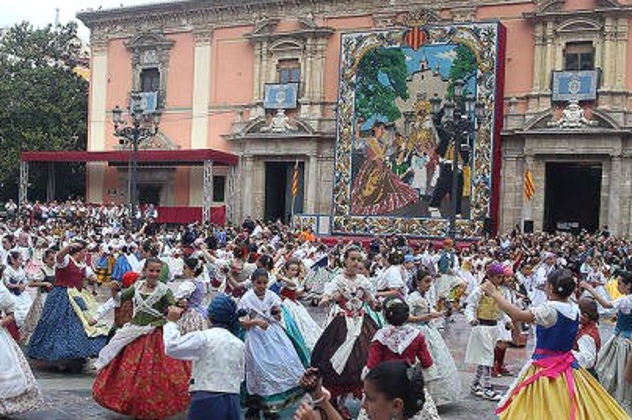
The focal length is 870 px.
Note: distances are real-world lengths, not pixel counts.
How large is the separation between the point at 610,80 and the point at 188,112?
18009 millimetres

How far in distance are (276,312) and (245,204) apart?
1110 inches

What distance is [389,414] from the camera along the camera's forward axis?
3.51 m

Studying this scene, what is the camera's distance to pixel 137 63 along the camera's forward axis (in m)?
40.6

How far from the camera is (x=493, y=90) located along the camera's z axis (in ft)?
106

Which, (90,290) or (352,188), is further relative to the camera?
(352,188)

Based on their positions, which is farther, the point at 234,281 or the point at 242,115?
the point at 242,115

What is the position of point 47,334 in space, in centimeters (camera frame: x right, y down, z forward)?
(-350, 163, 1119)

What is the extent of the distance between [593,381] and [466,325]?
11.2 meters

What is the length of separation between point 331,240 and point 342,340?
78.0 feet

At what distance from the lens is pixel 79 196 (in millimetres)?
43094

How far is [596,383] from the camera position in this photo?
6.54 metres

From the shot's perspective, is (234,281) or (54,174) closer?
(234,281)

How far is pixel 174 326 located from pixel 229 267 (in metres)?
4.82

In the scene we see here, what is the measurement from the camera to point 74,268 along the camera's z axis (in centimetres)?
1138

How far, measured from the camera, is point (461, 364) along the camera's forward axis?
1295 cm

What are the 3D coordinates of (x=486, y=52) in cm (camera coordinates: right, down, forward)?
(627, -576, 3236)

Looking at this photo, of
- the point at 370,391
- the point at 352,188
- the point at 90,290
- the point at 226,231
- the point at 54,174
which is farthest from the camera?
the point at 54,174

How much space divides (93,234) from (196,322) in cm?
1694

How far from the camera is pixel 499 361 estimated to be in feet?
40.0

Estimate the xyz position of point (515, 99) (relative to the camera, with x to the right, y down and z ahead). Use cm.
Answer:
(742, -410, 3277)

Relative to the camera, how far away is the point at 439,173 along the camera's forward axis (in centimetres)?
3272

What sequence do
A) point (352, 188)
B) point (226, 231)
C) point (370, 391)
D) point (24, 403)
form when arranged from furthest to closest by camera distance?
1. point (352, 188)
2. point (226, 231)
3. point (24, 403)
4. point (370, 391)
